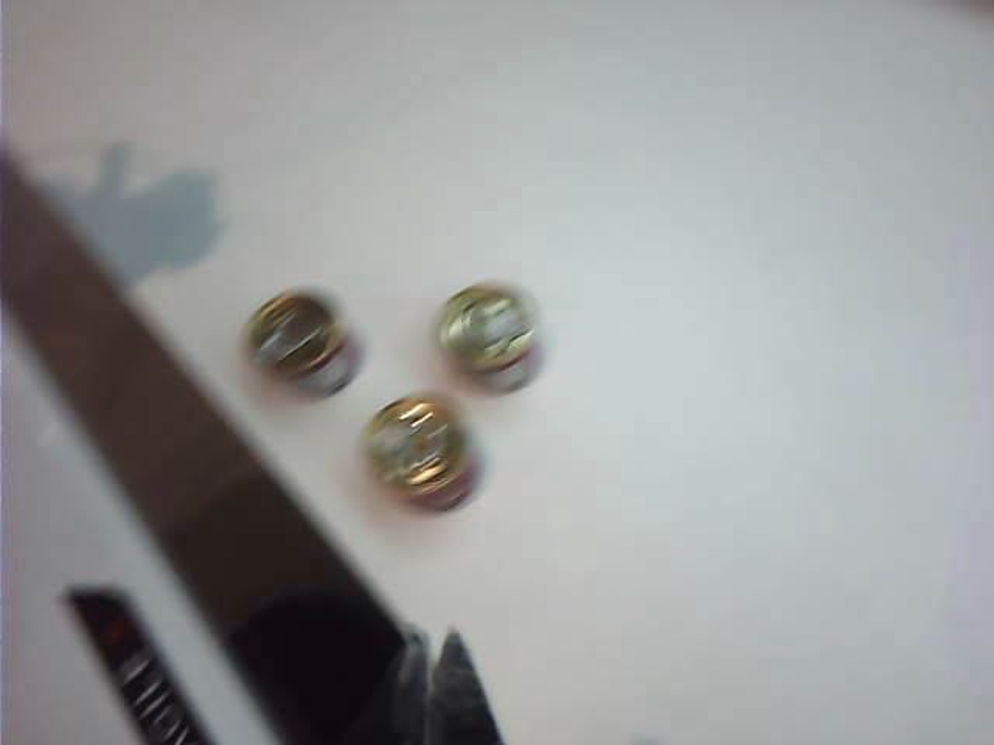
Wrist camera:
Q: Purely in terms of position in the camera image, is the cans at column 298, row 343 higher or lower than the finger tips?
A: Higher.
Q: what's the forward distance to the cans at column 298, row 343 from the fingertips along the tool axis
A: 27.8 centimetres.
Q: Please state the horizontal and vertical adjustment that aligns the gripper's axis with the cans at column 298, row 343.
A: 11.2 centimetres left and 11.1 centimetres down.
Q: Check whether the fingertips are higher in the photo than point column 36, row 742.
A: Yes.
